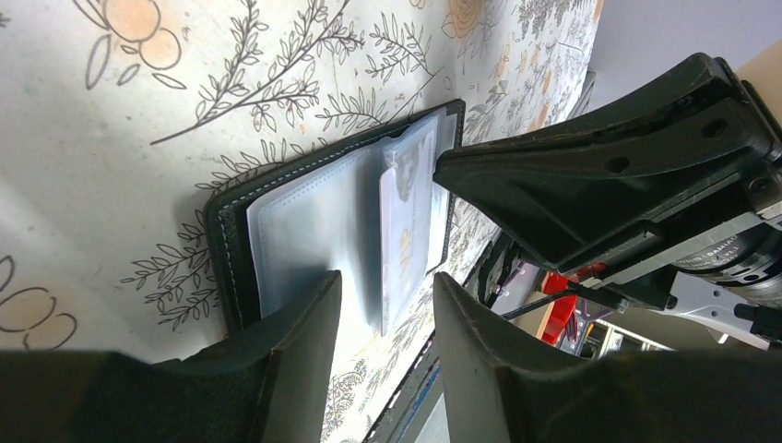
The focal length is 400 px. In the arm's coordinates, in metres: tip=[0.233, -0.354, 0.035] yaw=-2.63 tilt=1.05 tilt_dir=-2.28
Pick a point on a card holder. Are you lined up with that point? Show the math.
Card holder: pixel (313, 180)
Where the gripper would land if lowered straight down: (338, 255)
Error right in the image: about -0.010 m
Error up in the image: about 0.039 m
Image right, in the arm's axes = (cos(yaw), sin(yaw)) = (cos(-2.63), sin(-2.63)) = (-0.872, -0.490)
Image up, in the arm's axes = (-sin(yaw), cos(yaw)) = (0.490, -0.872)
Move = error right * image right + error up * image up = -0.010 * (-0.872, -0.490) + 0.039 * (0.490, -0.872) = (0.028, -0.029) m
Goal = tip + move = (0.233, -0.354) + (0.028, -0.029) = (0.261, -0.383) m
Distance to move = sqrt(0.028^2 + (-0.029)^2) = 0.040 m
Lined up (within 0.02 m)? 0.040 >= 0.02, so no
